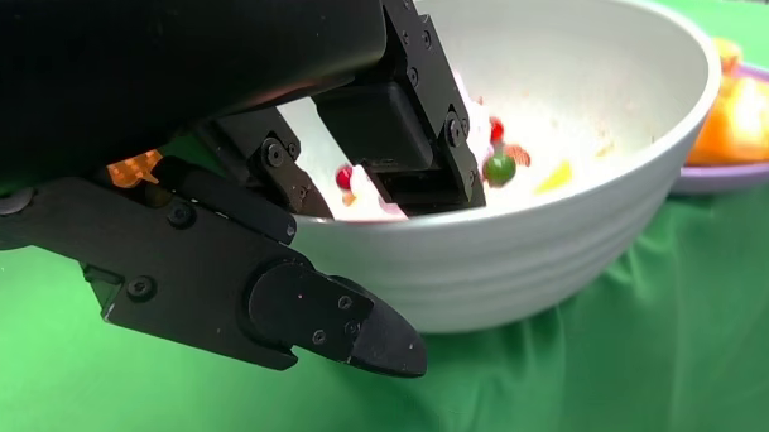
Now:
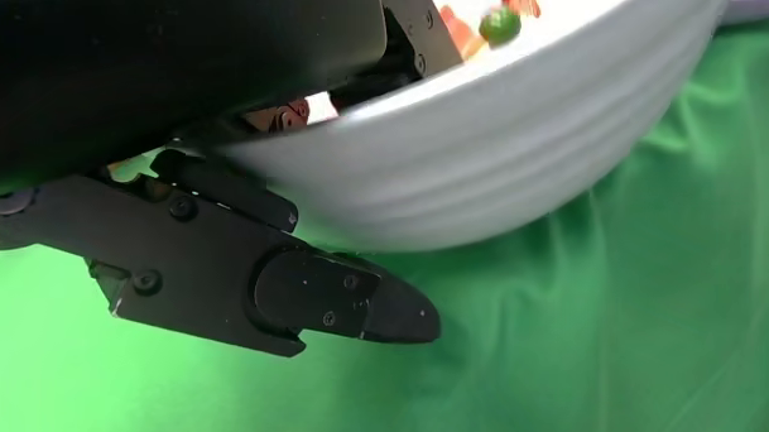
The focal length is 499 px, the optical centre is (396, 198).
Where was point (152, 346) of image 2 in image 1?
[141, 386]
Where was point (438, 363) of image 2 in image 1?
out of view
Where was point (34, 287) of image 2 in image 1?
[16, 314]
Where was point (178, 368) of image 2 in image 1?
[168, 410]
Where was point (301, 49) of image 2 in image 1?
on the gripper
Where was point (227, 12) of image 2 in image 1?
on the gripper
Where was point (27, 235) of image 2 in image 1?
on the gripper
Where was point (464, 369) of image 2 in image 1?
out of view
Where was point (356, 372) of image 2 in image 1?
out of view
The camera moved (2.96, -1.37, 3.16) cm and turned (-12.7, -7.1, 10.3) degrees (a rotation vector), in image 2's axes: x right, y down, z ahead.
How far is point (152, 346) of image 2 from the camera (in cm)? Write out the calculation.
Same point in image 1: (141, 386)
Lens distortion: small
Without the rotation = (141, 386) rotated by (12.7, 7.1, -10.3) degrees = (251, 294)
Disparity in x = 251 - 152 = 99 px
Pixels from centre = 251 - 396 = -145 px
Depth = (focal length × move right - pixels from centre × move ahead) / disparity = (499 × 2.96 - (-145) × 3.16) / 99 = (1477.04 - (-458.2)) / 99 = 1935.24 / 99 = 19.5 cm
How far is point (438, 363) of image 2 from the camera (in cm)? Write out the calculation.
Same point in image 1: out of view, so can't triangulate
Estimated depth ≈ 16.0 cm
